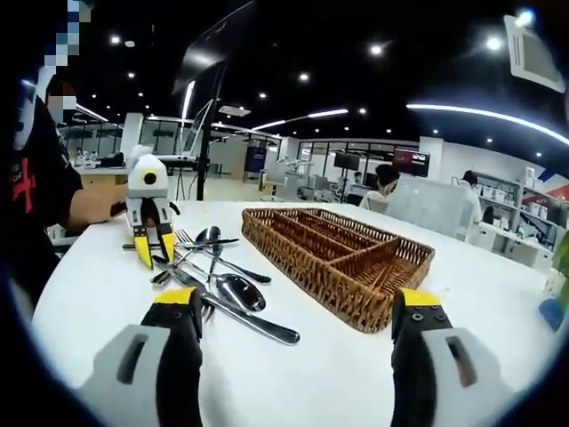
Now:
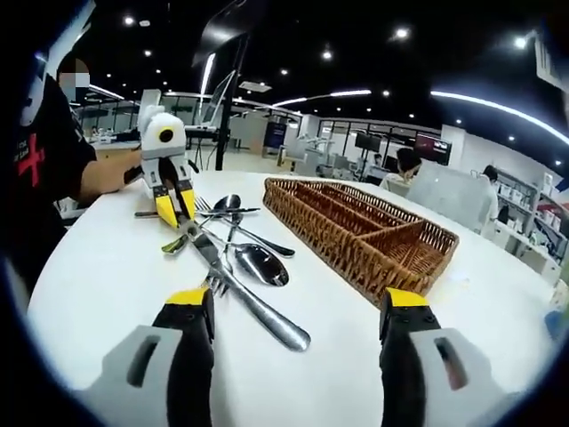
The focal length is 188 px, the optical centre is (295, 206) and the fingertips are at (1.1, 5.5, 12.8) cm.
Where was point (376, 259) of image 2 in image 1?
[343, 282]
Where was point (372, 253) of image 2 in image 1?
[339, 277]
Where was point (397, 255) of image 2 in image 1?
[371, 275]
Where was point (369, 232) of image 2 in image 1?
[340, 256]
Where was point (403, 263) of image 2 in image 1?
[376, 282]
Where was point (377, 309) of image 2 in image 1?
[349, 326]
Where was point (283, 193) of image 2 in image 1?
[258, 224]
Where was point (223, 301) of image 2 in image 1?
[208, 325]
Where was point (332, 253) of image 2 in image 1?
[305, 278]
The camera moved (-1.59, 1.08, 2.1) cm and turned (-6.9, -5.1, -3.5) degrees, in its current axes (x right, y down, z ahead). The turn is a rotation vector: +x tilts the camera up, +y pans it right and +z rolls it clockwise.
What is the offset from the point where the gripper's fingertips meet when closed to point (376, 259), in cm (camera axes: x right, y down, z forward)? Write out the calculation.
Match in image 1: (343, 282)
Lens distortion: too large to triangulate
Estimated depth ≈ 16.9 cm
Right of the camera ≈ 8.1 cm
Down from the camera ≈ 5.3 cm
Offset = (right, down, depth) - fingertips = (8.1, 5.3, 16.9) - (1.1, 5.5, 12.8) = (7.0, -0.2, 4.1) cm
Between the fingers? no
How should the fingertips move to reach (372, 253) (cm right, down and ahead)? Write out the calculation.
Match in image 1: (339, 277)
Lens distortion: too large to triangulate
Estimated depth ≈ 17.3 cm
Right of the camera ≈ 7.8 cm
Down from the camera ≈ 4.7 cm
Offset = (right, down, depth) - fingertips = (7.8, 4.7, 17.3) - (1.1, 5.5, 12.8) = (6.7, -0.8, 4.5) cm
Between the fingers? no
